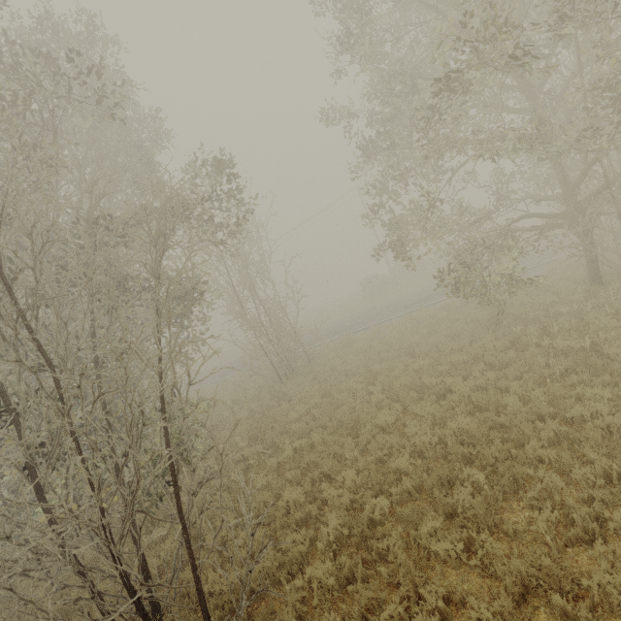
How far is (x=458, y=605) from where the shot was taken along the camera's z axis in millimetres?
4371

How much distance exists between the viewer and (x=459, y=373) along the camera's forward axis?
986 centimetres

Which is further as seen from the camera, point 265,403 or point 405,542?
point 265,403

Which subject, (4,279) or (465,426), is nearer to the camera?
(4,279)

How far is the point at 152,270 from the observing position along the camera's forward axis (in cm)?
635

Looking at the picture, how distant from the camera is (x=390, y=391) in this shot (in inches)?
405

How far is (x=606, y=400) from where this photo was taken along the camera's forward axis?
6.32m

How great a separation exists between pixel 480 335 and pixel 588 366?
15.3ft

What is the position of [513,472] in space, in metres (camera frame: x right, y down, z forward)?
(3.60, 2.86, 5.49)

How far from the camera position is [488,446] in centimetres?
675

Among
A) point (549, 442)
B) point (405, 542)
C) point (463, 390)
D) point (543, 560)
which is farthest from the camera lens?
point (463, 390)

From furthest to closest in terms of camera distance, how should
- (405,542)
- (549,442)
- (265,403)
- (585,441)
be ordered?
(265,403) > (549,442) > (585,441) > (405,542)

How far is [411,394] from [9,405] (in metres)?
9.51

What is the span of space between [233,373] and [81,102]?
71.8ft

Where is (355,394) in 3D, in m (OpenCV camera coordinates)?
(1.69, 3.14, 11.60)

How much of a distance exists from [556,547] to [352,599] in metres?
3.18

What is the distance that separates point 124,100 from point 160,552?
10909 mm

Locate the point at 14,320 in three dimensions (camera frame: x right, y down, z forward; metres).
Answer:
(-3.76, 0.13, 3.94)

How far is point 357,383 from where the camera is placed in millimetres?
12141

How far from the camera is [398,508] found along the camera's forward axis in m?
6.07

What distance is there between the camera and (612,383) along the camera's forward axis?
701cm

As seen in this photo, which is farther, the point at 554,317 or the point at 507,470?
the point at 554,317

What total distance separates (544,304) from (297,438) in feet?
35.3
